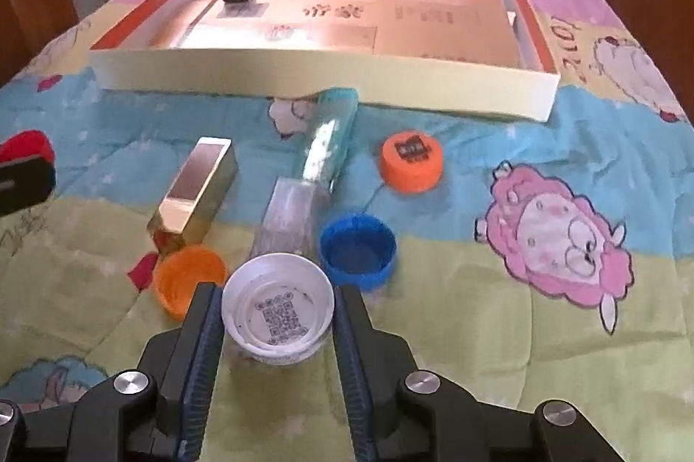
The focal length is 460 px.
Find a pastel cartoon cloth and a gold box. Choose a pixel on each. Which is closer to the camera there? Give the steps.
Pastel cartoon cloth: at (573, 260), depth ~ 16.5 cm
Gold box: at (185, 214), depth ~ 19.1 cm
Depths: 16.5 < 19.1
Closer to the camera: pastel cartoon cloth
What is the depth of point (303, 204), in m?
0.18
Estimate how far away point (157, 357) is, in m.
0.09
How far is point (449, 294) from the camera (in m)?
0.16
